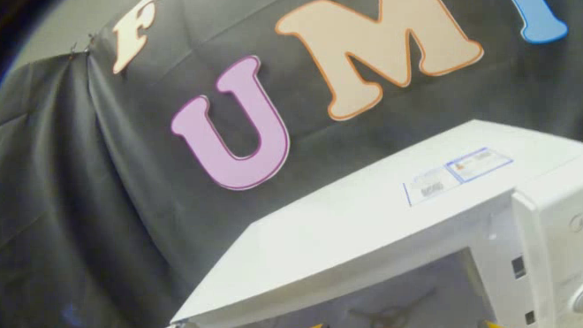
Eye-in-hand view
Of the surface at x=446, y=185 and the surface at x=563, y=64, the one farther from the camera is the surface at x=563, y=64.
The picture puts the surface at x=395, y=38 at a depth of 51.1 centimetres.
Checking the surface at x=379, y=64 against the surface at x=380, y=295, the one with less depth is the surface at x=380, y=295.
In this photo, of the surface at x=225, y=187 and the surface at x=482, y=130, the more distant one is the surface at x=225, y=187.
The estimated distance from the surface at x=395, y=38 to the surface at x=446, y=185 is 45.1 centimetres.
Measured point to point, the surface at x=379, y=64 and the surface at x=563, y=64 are 45.5 centimetres apart.
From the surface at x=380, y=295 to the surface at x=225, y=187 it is 46.8 centimetres.
